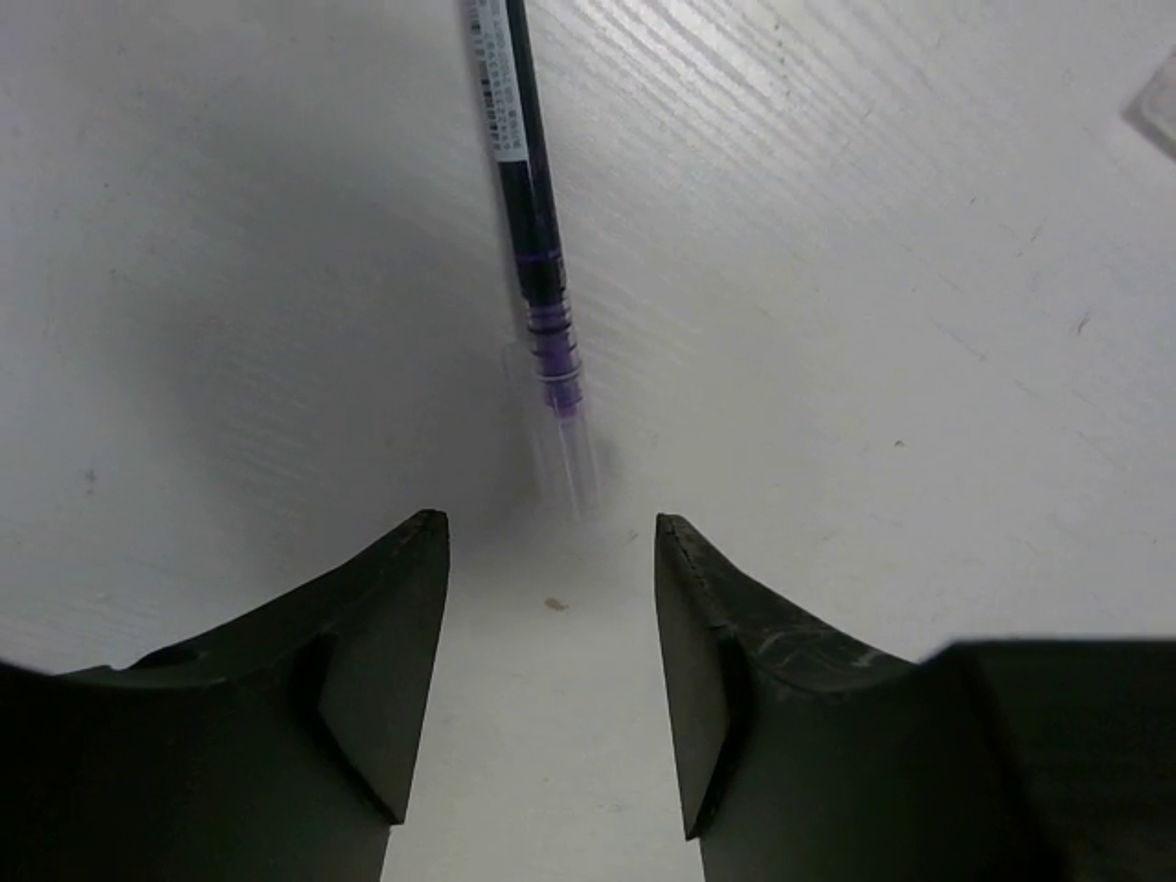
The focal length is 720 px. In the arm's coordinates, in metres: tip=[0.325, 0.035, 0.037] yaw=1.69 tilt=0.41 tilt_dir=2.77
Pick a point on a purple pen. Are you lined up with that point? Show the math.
Purple pen: pixel (533, 239)
Where the gripper would land: (528, 458)
Offset right in the picture: about 0.002 m
Offset up in the picture: about 0.055 m
Picture right, in the arm's axes = (cos(yaw), sin(yaw)) = (cos(1.69), sin(1.69)) = (-0.119, 0.993)
Picture up, in the arm's axes = (-sin(yaw), cos(yaw)) = (-0.993, -0.119)
Move = offset right * picture right + offset up * picture up = 0.002 * (-0.119, 0.993) + 0.055 * (-0.993, -0.119) = (-0.055, -0.005) m
Goal = tip + move = (0.325, 0.035) + (-0.055, -0.005) = (0.270, 0.030) m
Length of the move = sqrt((-0.055)^2 + (-0.005)^2) = 0.055 m
Lined up (within 0.02 m)? 0.055 >= 0.02, so no
